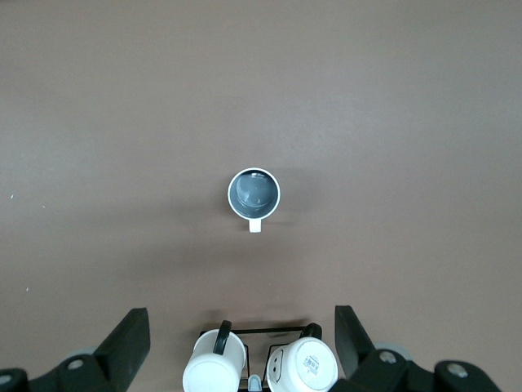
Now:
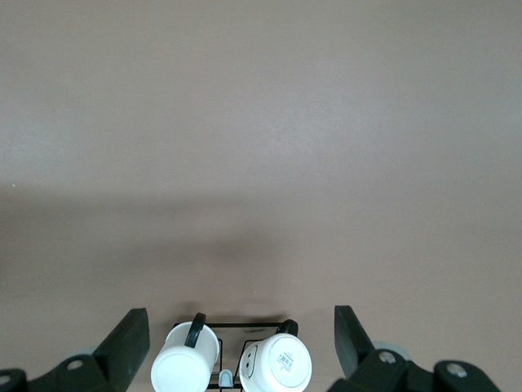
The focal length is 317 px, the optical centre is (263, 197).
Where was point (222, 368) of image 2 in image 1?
[250, 373]
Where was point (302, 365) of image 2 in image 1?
[328, 368]
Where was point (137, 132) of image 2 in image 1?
[156, 149]
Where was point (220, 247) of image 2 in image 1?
[241, 255]
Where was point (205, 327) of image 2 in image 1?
[231, 333]
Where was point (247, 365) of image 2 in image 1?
[274, 369]
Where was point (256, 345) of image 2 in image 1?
[282, 349]
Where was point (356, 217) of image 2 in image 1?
[373, 219]
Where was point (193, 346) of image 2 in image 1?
[222, 353]
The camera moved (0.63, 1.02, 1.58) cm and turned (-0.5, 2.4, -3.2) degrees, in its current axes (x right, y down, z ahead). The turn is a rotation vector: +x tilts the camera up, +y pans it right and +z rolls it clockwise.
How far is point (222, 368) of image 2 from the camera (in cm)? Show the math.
In image 1: (250, 373)
Lens distortion: small
Corrected for the turn = (250, 373) rotated by (0.5, -2.4, 3.2) degrees = (227, 369)
Parallax in x = 227 - 222 = 5 px, too small to triangulate
Estimated depth ≈ 61.6 cm
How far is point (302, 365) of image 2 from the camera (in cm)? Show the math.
In image 1: (328, 368)
Lens distortion: small
Corrected for the turn = (328, 368) rotated by (0.5, -2.4, 3.2) degrees = (305, 366)
Parallax in x = 305 - 302 = 3 px, too small to triangulate
Estimated depth ≈ 46.7 cm
